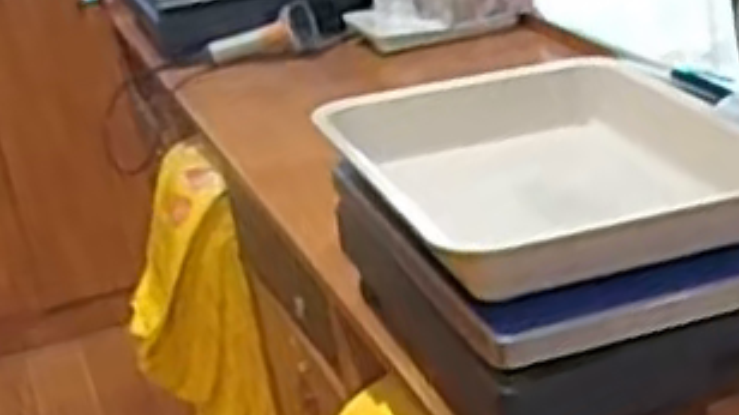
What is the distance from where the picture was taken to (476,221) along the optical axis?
90.6cm

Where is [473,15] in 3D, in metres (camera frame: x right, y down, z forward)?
(0.140, -0.255, 1.835)

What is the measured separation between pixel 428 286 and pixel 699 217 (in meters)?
0.18

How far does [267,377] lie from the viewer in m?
1.64

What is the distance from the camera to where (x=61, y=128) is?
9.209ft

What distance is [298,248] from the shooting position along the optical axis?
122.6cm

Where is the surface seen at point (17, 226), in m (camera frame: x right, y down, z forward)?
(-0.670, 0.041, 2.761)

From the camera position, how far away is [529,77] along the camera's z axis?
3.540 feet

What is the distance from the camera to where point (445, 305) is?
33.25 inches

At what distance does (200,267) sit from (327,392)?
0.29 meters

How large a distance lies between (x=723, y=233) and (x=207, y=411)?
3.147ft

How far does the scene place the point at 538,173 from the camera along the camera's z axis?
93.2cm

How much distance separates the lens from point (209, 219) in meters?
1.61

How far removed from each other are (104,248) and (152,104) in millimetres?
706

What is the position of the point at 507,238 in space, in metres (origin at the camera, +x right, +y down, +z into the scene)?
(0.092, 0.021, 0.912)

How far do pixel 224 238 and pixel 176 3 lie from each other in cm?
45.2

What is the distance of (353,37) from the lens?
1.89m
